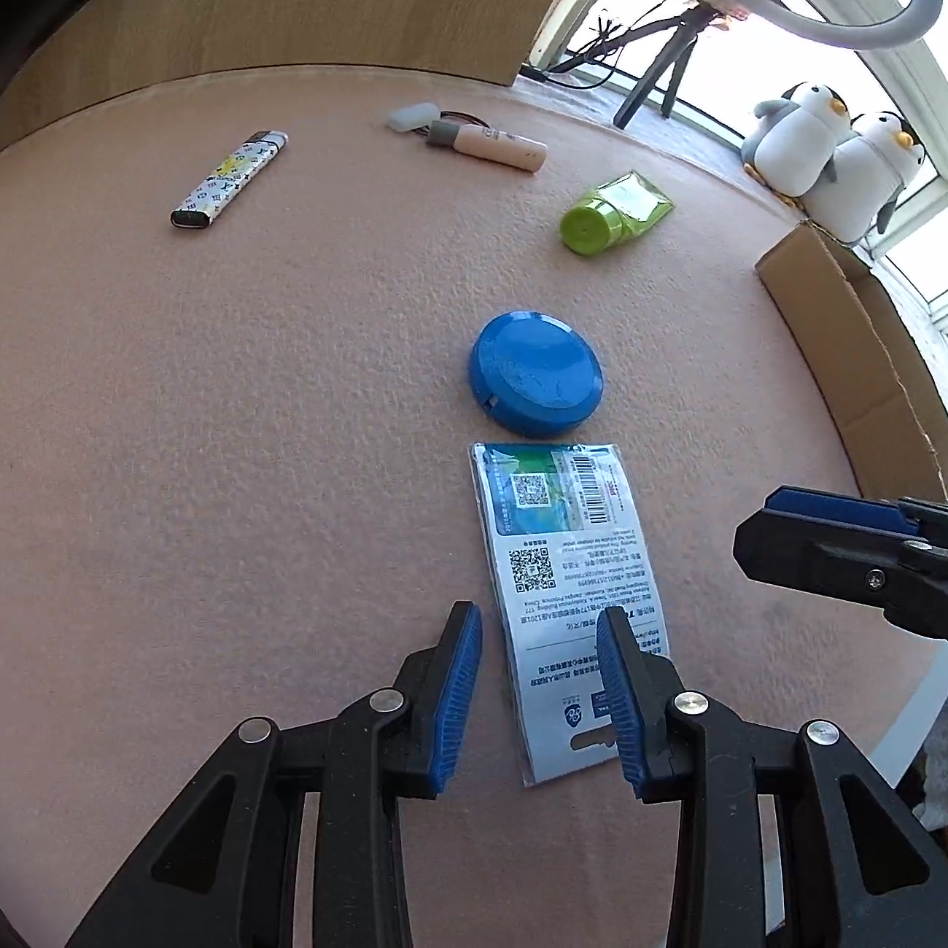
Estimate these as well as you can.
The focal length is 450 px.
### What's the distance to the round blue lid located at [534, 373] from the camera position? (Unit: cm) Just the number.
15.1

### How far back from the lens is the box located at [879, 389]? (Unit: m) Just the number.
0.229

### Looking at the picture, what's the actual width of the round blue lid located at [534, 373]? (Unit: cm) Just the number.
4.7

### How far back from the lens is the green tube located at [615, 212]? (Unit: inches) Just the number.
7.7

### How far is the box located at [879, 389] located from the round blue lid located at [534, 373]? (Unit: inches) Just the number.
9.5

